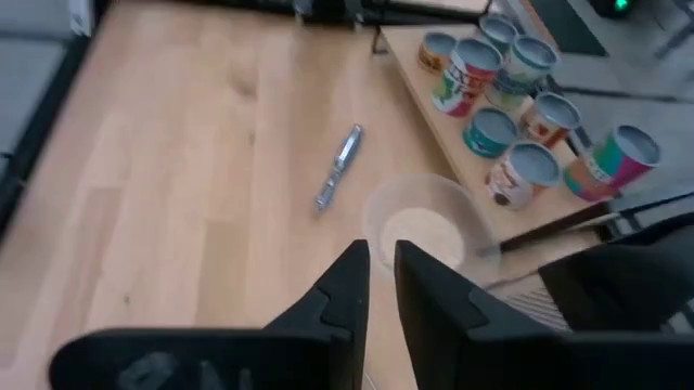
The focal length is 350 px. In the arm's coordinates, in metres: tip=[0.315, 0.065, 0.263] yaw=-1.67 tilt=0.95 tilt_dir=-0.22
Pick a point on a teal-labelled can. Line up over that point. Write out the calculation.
Teal-labelled can: pixel (490, 133)
Where the gripper would land: (306, 366)
Error right in the picture ≈ 0.212 m
Error up in the picture ≈ 0.267 m
Picture right, in the arm's axes = (cos(yaw), sin(yaw)) = (cos(-1.67), sin(-1.67)) = (-0.099, -0.995)
Picture up, in the arm's axes = (-sin(yaw), cos(yaw)) = (0.995, -0.099)
Move = error right * picture right + error up * picture up = 0.212 * (-0.099, -0.995) + 0.267 * (0.995, -0.099) = (0.245, -0.237) m
Goal = tip + move = (0.315, 0.065) + (0.245, -0.237) = (0.560, -0.172) m
Length of the move = sqrt(0.245^2 + (-0.237)^2) = 0.341 m
Lined up before the move (within 0.02 m)? 0.341 >= 0.02, so no
